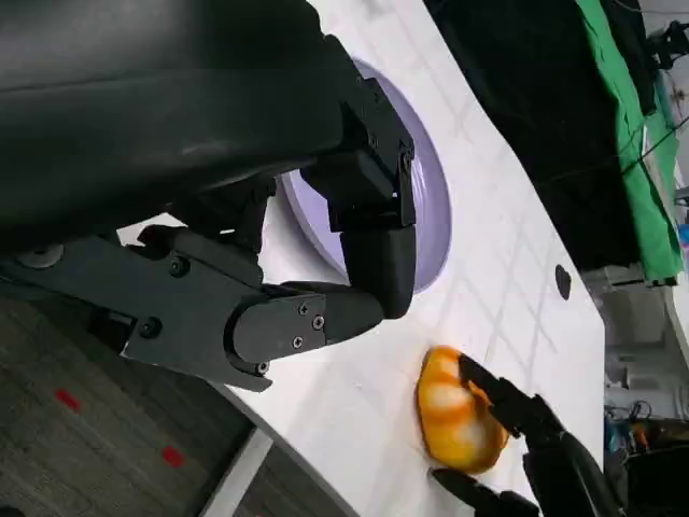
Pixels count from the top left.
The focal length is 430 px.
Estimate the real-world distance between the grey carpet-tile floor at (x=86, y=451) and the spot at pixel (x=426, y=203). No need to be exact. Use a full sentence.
Measured in 3D, the distance from the grey carpet-tile floor at (x=86, y=451) to the spot at pixel (x=426, y=203) is 78 centimetres.

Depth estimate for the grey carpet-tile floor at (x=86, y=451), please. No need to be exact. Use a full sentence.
The range from the camera to the grey carpet-tile floor at (x=86, y=451) is 77 centimetres.

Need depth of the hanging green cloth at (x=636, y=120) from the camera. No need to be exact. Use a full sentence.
In camera coordinates, the hanging green cloth at (x=636, y=120) has a depth of 91 centimetres.

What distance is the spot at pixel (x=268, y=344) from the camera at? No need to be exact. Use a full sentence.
The distance between the lens and the spot at pixel (x=268, y=344) is 10 centimetres.

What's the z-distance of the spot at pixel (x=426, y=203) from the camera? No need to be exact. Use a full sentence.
The image puts the spot at pixel (x=426, y=203) at a depth of 42 centimetres.

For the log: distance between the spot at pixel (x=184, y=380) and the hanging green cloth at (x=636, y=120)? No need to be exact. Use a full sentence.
The distance of the spot at pixel (x=184, y=380) from the hanging green cloth at (x=636, y=120) is about 114 centimetres.

